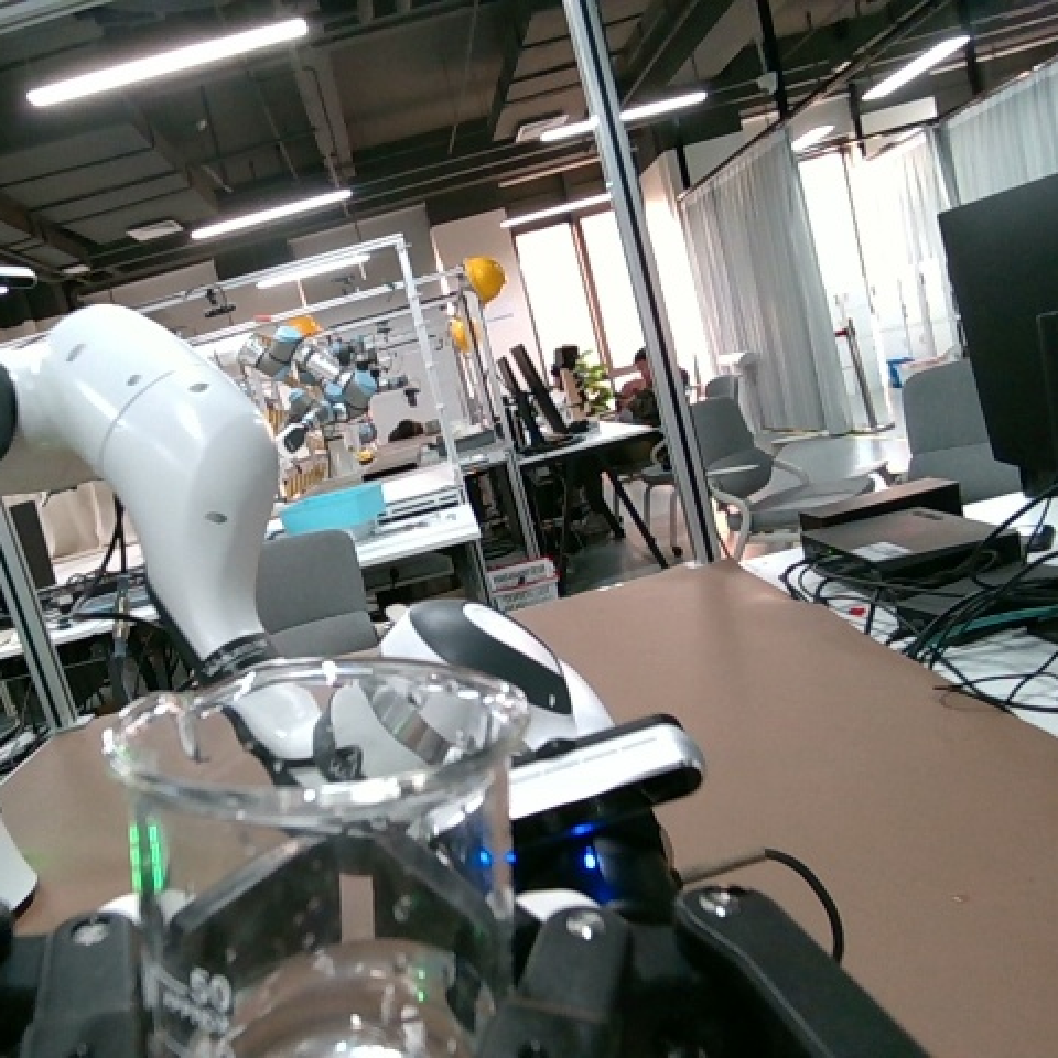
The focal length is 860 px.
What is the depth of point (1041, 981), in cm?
46.6
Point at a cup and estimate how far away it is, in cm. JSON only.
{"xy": [320, 803], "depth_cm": 9.5}
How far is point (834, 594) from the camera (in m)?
1.15
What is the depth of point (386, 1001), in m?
0.10
